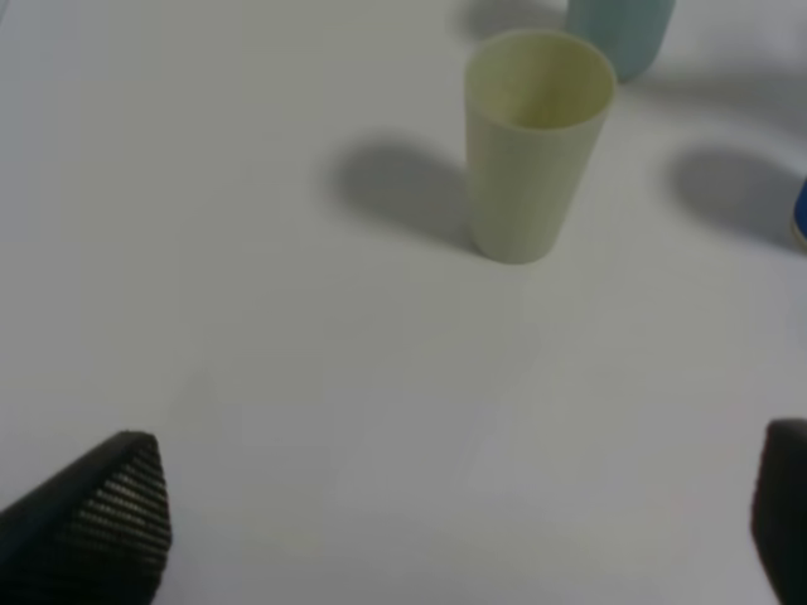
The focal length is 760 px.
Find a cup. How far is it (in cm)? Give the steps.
Position in the image: (539, 87)
Edges: (476, 242), (560, 33)
Size in the image = sqrt((560 - 476)^2 + (242 - 33)^2) = 225 px
Actual size: about 10.5 cm
Depth = focal length * actual size / size in the image = 760 * 10.5 / 225 = 35.5 cm
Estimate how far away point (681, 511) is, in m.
0.295
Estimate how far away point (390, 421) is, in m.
0.317
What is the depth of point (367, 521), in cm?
29.0
